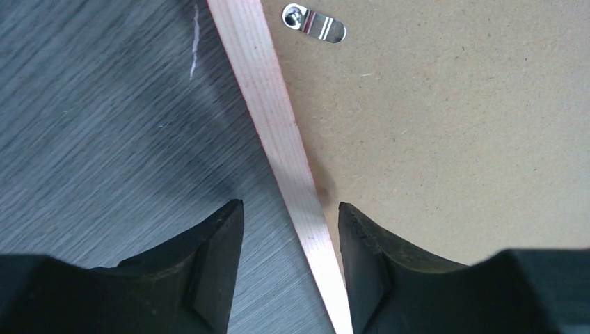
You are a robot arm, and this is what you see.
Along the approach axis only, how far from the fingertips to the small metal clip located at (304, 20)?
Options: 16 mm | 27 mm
27 mm
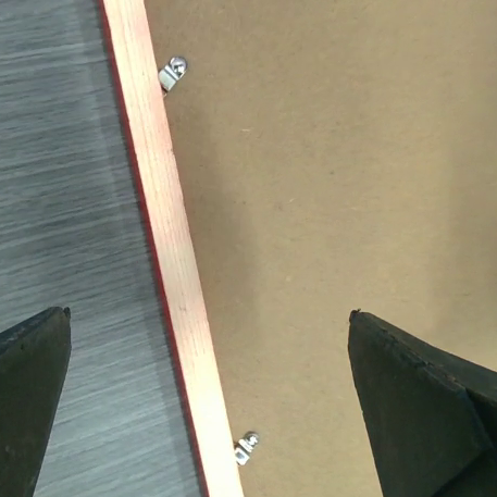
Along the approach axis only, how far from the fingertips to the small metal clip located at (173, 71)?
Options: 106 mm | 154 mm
106 mm
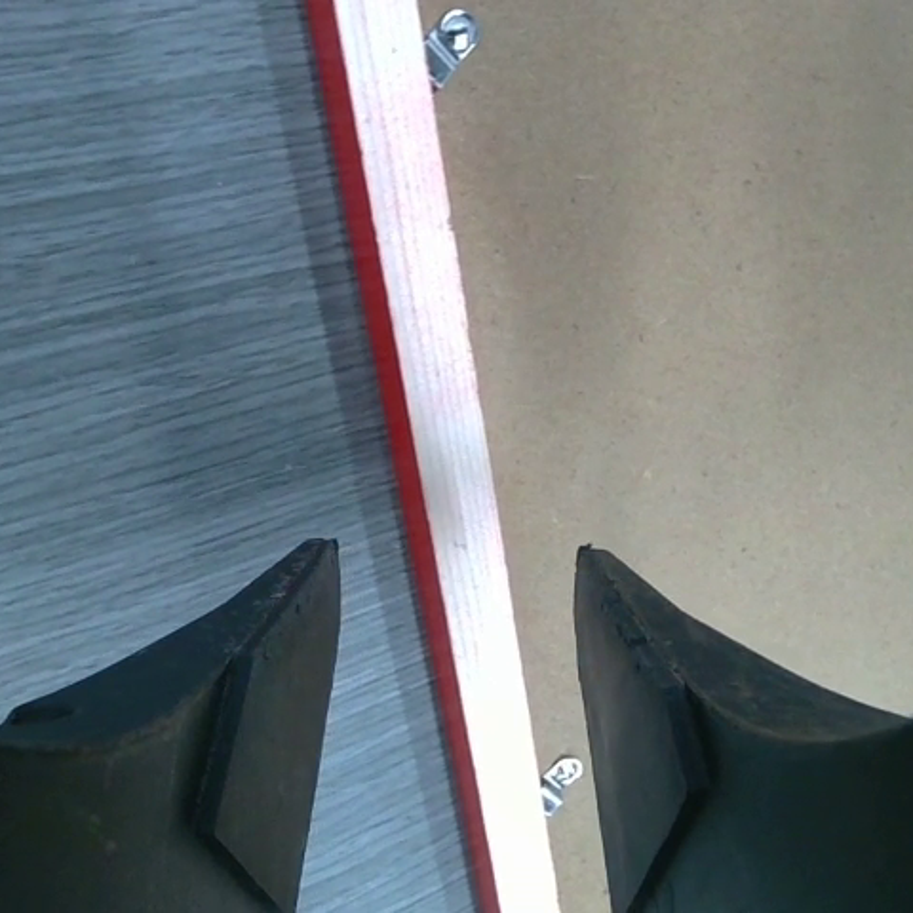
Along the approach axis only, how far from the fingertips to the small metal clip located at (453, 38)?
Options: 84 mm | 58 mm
84 mm
